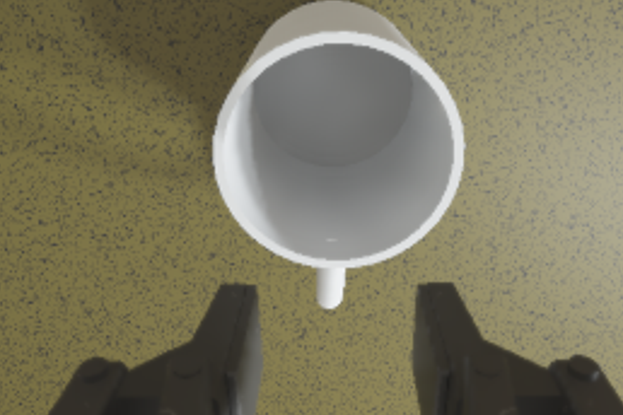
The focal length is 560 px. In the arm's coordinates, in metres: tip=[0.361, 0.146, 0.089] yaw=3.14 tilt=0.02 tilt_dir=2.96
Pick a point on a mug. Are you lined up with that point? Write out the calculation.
Mug: pixel (336, 143)
Going straight down, the gripper lands at: (328, 124)
Gap right in the image ≈ 0.004 m
Gap up in the image ≈ -0.010 m
Image right, in the arm's axes = (cos(yaw), sin(yaw)) = (cos(3.14), sin(3.14)) = (-1.000, 0.002)
Image up, in the arm's axes = (-sin(yaw), cos(yaw)) = (-0.002, -1.000)
Move = gap right × image right + gap up × image up = 0.004 × (-1.000, 0.002) + (-0.010) × (-0.002, -1.000) = (-0.004, 0.010) m
Target = tip + move = (0.361, 0.146) + (-0.004, 0.010) = (0.357, 0.156) m
Distance to move = √((-0.004)² + 0.010²) = 0.011 m
Lined up (within 0.02 m)? 0.011 < 0.02, so yes
